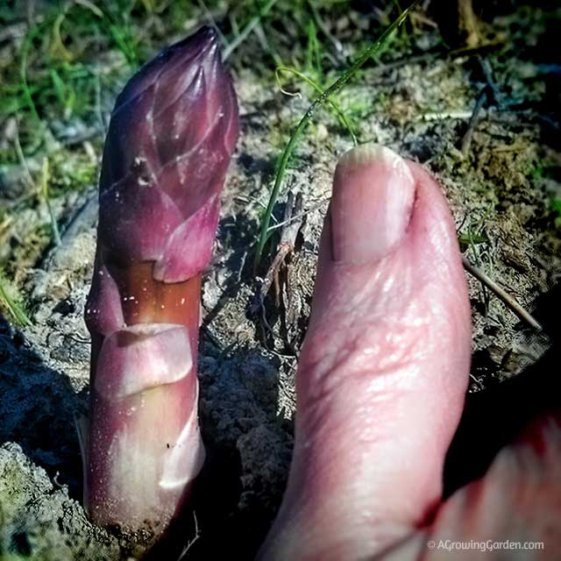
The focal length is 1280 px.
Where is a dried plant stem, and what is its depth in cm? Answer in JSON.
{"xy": [501, 294], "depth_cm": 24.5}
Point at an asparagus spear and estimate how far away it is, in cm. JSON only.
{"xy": [153, 283], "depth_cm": 20.8}
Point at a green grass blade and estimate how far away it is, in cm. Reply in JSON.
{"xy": [320, 92], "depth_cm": 24.6}
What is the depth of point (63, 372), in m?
0.254
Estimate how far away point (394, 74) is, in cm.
31.5
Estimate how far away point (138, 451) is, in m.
0.217
